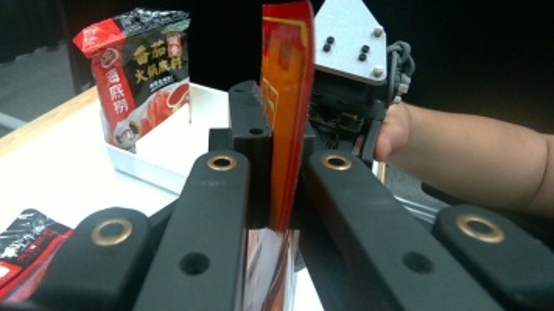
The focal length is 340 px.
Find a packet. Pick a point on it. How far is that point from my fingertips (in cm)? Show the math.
Where the fingertips would meet: at (251, 110), depth ≈ 10.8 cm
Packet: at (134, 47), depth ≈ 41.8 cm
Ahead = object depth - fingertip depth = 41.8 - 10.8 = 31.0 cm
Right of the fingertips ≈ -13.1 cm
Down from the fingertips ≈ -9.1 cm
Distance = √(ahead² + right² + down²) = √(31.0² + (-13.1)² + (-9.1)²) = 34.9 cm
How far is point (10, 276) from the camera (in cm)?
32.7
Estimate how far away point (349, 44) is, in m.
0.21
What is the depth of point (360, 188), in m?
0.07
